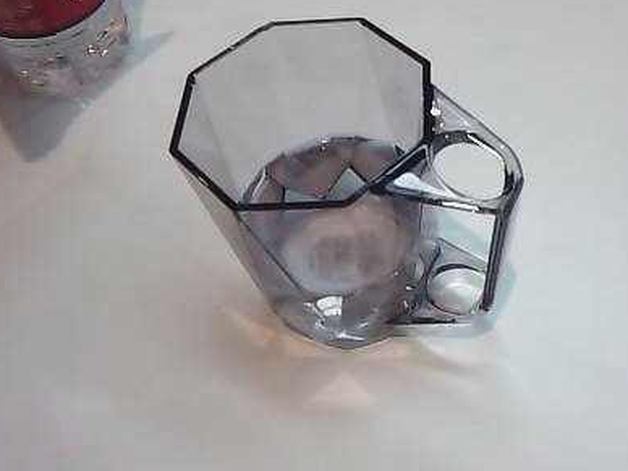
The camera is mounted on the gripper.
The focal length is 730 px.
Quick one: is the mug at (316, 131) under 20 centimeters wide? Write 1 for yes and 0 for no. 1
